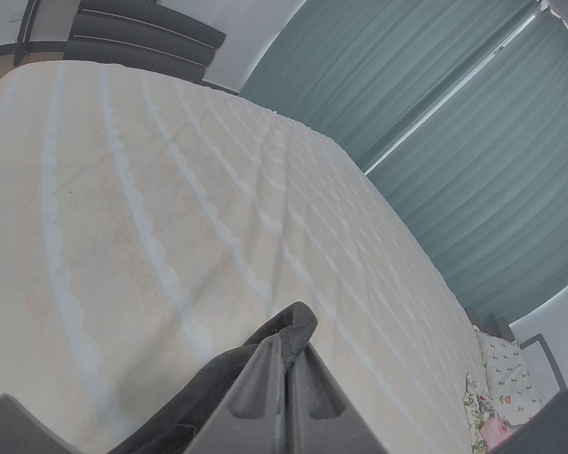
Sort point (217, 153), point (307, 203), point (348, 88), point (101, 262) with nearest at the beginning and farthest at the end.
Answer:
point (101, 262), point (217, 153), point (307, 203), point (348, 88)

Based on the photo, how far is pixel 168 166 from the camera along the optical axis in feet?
0.728

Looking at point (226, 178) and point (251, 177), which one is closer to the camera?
point (226, 178)

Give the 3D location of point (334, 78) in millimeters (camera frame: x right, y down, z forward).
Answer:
(406, -1219, 1420)

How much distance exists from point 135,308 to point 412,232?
1.671 meters

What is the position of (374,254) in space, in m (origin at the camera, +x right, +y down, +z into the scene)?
(0.220, 0.066, 0.463)

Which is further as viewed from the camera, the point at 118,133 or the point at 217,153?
the point at 217,153

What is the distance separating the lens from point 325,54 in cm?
137.9

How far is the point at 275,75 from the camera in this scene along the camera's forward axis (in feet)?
5.469

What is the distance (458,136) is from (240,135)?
59.67 inches

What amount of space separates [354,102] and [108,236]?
5.731ft

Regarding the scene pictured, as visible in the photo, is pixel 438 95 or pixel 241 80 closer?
pixel 438 95

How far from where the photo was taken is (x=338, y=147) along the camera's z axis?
115.5 centimetres

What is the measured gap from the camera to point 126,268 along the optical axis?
12.9 cm

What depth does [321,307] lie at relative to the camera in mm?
239

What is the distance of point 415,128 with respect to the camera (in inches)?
47.63

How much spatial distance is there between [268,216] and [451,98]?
165.1 centimetres

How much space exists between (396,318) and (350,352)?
188 millimetres

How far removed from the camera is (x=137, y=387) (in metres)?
0.087

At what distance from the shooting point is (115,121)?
203 millimetres

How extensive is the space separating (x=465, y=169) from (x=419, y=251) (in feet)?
2.594

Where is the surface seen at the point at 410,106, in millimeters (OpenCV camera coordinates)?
(905, -883, 1190)

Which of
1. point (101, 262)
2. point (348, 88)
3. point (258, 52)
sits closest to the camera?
point (101, 262)
